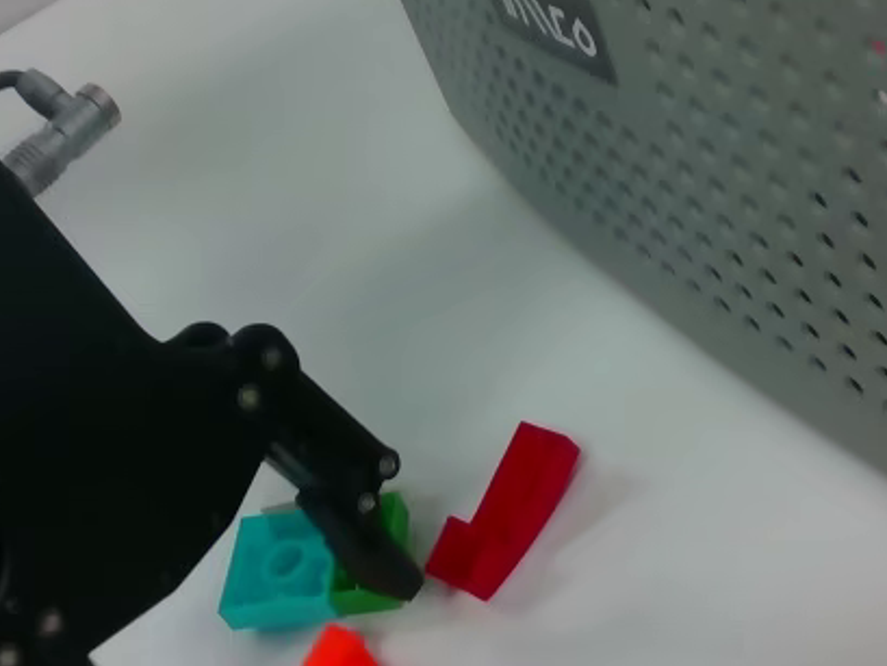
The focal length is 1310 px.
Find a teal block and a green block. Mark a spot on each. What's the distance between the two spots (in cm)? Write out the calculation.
Teal block: at (276, 586), depth ~ 33.9 cm
Green block: at (350, 597), depth ~ 33.0 cm
Offset across the image ~ 1.9 cm
Depth offset = 33.9 - 33.0 = 0.9 cm
Straight-line distance = sqrt(offset across the image**2 + depth offset**2) = sqrt(1.9**2 + 0.9**2) = 2.1 cm
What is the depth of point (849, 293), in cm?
25.5
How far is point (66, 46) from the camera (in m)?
0.66
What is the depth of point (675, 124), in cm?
27.4
